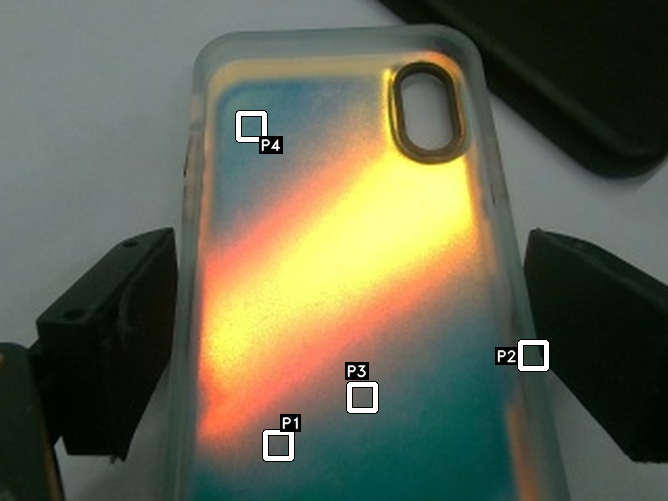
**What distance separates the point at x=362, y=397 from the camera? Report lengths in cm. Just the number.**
8.3

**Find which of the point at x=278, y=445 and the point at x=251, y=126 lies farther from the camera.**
point at x=251, y=126

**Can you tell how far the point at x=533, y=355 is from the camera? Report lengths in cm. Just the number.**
8.6

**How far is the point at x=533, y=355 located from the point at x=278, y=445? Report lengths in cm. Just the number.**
4.9

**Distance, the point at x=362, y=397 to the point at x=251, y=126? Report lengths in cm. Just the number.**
6.4

